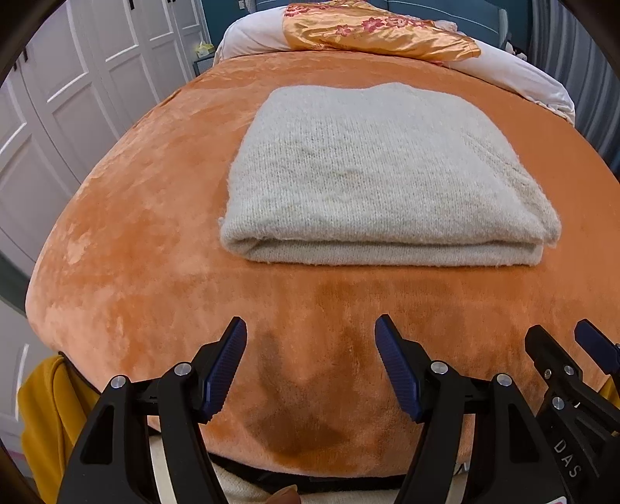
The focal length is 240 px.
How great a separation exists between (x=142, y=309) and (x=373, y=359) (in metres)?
0.171

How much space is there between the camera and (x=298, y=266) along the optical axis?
0.536 ft

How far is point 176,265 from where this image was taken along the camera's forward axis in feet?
0.561

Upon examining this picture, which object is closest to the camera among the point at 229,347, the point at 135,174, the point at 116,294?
the point at 229,347

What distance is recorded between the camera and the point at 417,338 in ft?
0.434

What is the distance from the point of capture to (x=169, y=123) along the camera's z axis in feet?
1.123

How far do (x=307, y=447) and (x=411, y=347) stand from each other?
82mm

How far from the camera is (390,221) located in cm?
12.8

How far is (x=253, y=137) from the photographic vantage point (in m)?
0.149

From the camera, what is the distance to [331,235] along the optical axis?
0.133 meters

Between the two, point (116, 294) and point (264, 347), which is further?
point (116, 294)

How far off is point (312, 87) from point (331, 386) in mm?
253

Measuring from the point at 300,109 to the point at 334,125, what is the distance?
1.56 inches

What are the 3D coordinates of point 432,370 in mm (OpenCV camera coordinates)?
(43, 38, 71)

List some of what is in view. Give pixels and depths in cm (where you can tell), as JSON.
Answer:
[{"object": "orange flowered satin cloth", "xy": [371, 33]}, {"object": "white pillow", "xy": [515, 76]}, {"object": "orange plush bedspread", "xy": [135, 240], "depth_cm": 18.9}, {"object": "cream knitted sweater", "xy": [371, 178], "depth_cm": 13.0}]

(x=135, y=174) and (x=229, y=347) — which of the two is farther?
(x=135, y=174)

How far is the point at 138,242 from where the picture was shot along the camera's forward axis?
0.616 ft

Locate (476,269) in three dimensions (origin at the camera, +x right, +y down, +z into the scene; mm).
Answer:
(126, 6, 152)
